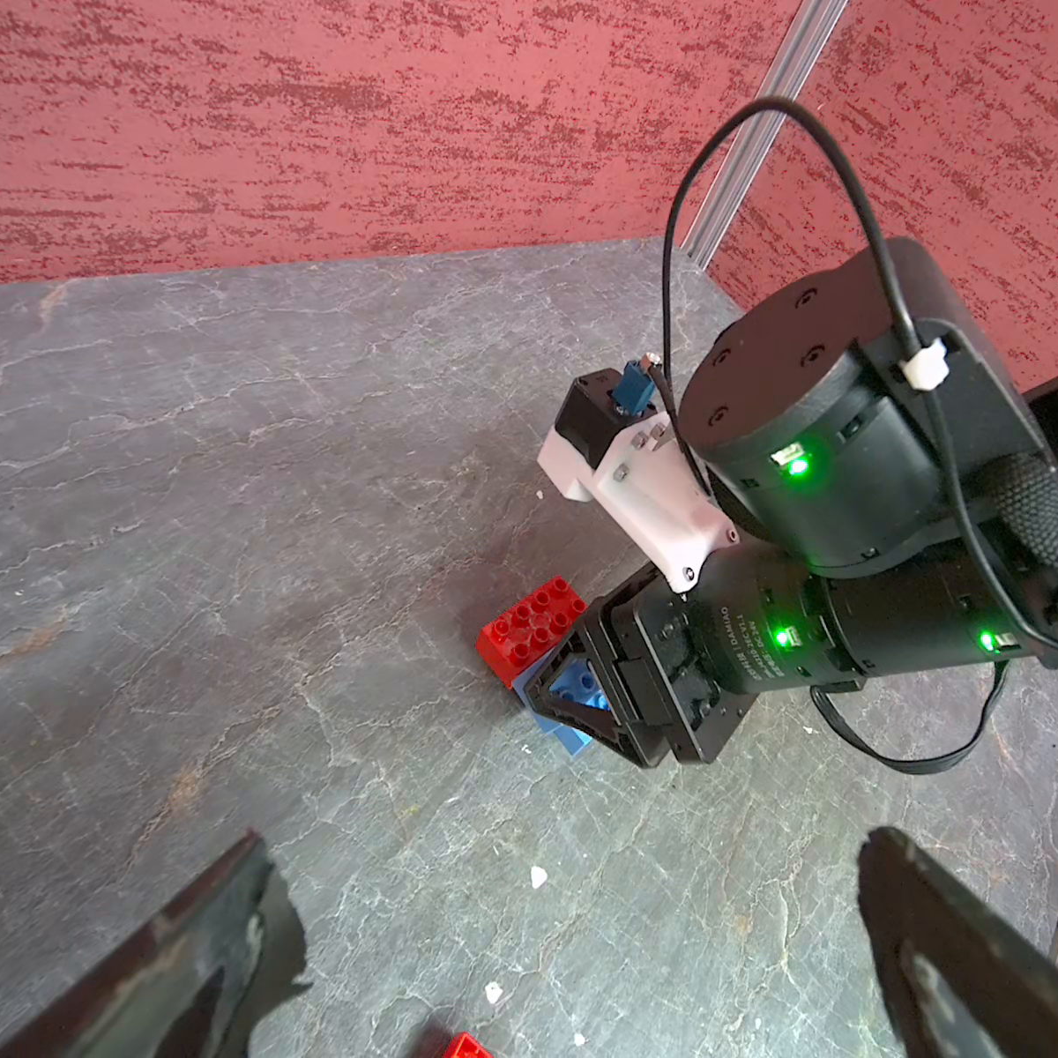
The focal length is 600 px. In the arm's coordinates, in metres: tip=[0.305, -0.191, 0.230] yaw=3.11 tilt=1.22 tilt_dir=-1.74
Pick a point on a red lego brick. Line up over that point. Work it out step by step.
Red lego brick: at (532, 626)
Where the gripper would land: (390, 1001)
Gap right in the picture ≈ 0.042 m
Gap up in the picture ≈ 0.157 m
Picture right, in the arm's axes = (cos(yaw), sin(yaw)) = (cos(3.11), sin(3.11)) = (-1.000, 0.032)
Picture up, in the arm's axes = (-sin(yaw), cos(yaw)) = (-0.032, -1.000)
Move = gap right * picture right + gap up * picture up = 0.042 * (-1.000, 0.032) + 0.157 * (-0.032, -1.000) = (-0.047, -0.156) m
Target = tip + move = (0.305, -0.191) + (-0.047, -0.156) = (0.258, -0.347) m
Distance to move = sqrt((-0.047)^2 + (-0.156)^2) = 0.163 m
Lined up already (within 0.02 m)? 0.163 >= 0.02, so no
